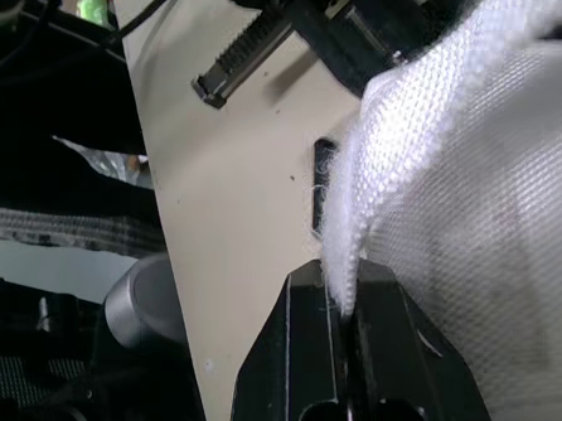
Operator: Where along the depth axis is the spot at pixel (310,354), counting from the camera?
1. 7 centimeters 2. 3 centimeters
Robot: 1
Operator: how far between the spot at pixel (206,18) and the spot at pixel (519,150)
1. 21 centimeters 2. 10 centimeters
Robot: 1
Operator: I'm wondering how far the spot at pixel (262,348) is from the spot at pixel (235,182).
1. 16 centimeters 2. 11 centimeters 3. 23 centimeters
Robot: 1
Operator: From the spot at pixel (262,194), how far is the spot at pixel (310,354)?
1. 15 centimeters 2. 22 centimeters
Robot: 1
